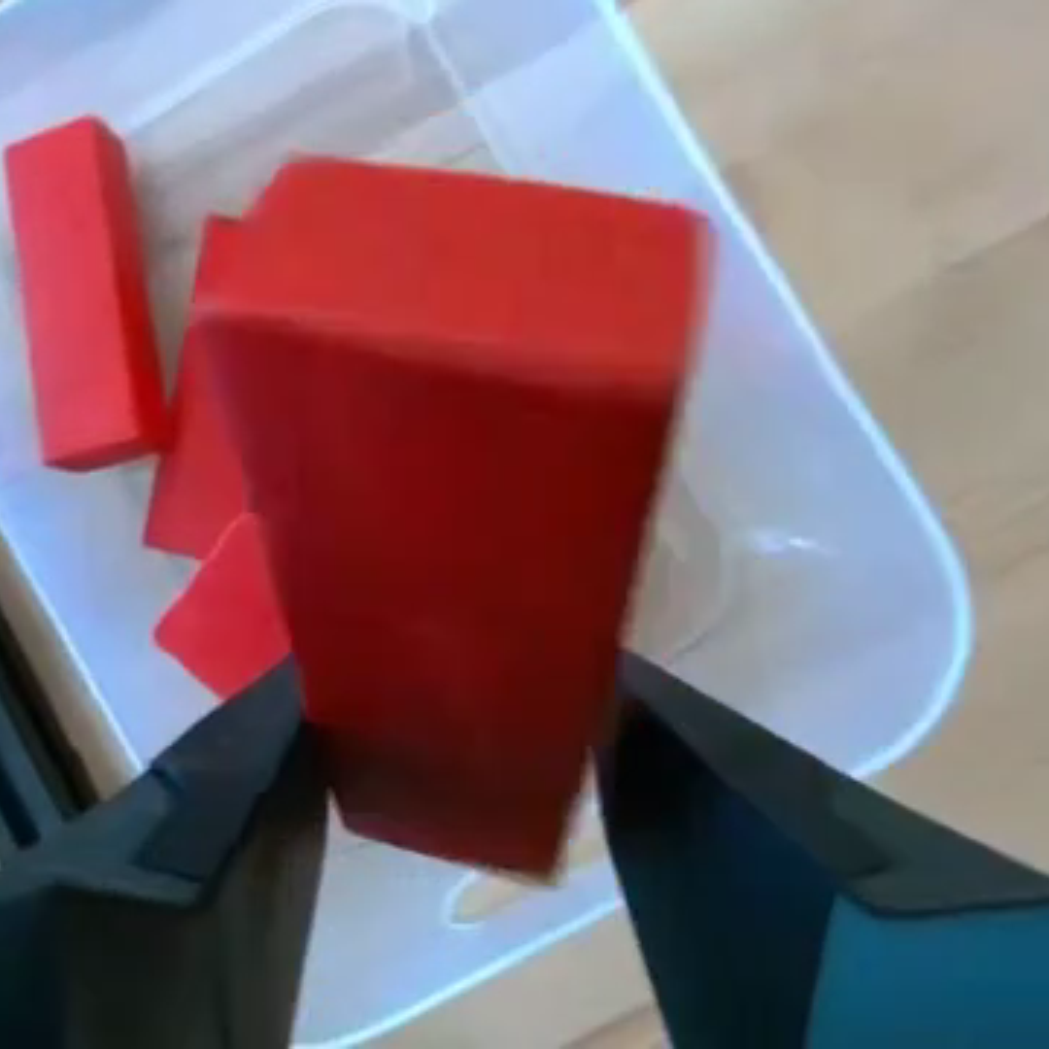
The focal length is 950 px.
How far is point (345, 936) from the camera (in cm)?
23.3
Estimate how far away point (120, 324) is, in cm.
20.4
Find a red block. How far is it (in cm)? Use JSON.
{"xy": [456, 525], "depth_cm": 6.3}
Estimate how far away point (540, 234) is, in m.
0.058
